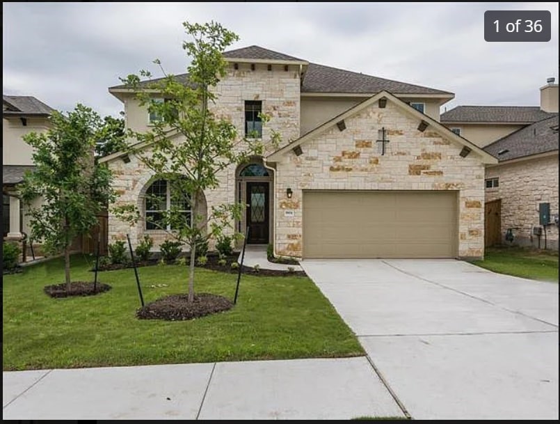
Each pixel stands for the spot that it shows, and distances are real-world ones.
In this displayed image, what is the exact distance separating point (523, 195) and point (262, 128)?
9532mm

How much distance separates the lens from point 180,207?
22.3 ft

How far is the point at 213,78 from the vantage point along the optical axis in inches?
247

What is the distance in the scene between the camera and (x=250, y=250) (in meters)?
13.5

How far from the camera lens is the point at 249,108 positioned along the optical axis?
1371 cm

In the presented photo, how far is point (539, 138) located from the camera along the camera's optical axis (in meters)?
15.0

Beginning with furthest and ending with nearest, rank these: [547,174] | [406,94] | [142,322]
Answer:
1. [406,94]
2. [547,174]
3. [142,322]

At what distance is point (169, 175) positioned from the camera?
20.8 ft

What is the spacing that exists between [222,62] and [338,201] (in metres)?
6.82

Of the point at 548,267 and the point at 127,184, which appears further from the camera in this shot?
the point at 127,184

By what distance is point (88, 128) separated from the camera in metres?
7.95

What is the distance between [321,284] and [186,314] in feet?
10.9

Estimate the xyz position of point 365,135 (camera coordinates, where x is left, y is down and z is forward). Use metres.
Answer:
(-2.56, -2.29, 11.98)

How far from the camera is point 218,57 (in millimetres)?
6023

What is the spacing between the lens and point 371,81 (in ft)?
53.9

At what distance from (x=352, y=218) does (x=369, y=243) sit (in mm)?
893

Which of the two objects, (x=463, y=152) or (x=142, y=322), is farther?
(x=463, y=152)

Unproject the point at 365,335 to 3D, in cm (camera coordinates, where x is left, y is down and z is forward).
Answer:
(-106, 153, 496)

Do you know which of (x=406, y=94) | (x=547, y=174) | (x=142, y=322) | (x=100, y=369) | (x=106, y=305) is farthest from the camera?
(x=406, y=94)

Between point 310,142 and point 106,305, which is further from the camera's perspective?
point 310,142

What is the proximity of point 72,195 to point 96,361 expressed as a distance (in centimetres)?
447

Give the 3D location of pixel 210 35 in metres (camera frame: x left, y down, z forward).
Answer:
(0.94, -2.39, 5.43)

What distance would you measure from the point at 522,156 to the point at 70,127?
14142 mm
